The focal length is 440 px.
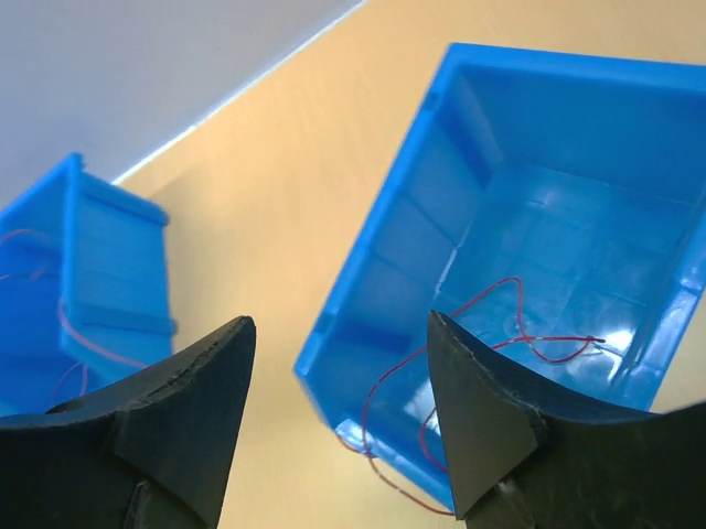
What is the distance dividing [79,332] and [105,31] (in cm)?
28.2

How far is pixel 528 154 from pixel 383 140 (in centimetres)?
13.5

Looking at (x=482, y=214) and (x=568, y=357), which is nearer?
(x=568, y=357)

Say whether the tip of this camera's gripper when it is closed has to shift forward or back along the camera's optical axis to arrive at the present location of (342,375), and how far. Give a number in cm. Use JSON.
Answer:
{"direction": "forward", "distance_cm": 11.0}

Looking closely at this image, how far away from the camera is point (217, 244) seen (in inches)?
17.97

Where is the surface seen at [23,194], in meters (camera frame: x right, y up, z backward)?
(-0.356, 0.079, -0.463)

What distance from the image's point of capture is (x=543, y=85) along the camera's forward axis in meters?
0.22

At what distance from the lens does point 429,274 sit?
0.30 meters

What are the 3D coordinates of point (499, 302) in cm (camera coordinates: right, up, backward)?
(9.8, -2.4, -29.7)

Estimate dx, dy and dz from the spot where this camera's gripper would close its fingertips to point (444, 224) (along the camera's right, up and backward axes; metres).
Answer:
(0.064, 0.048, -0.140)

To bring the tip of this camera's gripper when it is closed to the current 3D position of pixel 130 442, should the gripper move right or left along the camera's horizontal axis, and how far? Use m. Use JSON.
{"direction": "left", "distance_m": 0.030}

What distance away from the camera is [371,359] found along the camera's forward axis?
27.8cm

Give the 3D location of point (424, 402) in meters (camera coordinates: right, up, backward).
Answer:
(0.048, -0.095, -0.305)

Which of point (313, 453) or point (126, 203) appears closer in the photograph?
point (313, 453)

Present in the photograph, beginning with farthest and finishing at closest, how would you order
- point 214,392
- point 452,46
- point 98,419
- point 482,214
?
point 482,214 → point 452,46 → point 214,392 → point 98,419

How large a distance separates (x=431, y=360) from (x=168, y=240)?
17.09 inches

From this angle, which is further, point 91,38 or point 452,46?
point 91,38

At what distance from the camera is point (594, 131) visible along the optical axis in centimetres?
23.3

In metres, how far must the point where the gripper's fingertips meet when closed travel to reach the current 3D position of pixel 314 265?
0.24

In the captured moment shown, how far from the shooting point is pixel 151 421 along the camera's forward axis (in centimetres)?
7.4

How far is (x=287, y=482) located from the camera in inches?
13.60

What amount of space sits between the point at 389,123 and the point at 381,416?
246 mm

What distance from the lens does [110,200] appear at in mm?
448

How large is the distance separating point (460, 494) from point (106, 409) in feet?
0.27

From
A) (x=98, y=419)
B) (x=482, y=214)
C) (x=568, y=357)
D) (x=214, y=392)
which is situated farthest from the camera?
(x=482, y=214)

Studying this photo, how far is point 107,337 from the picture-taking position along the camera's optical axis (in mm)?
389

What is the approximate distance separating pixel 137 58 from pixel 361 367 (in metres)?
0.40
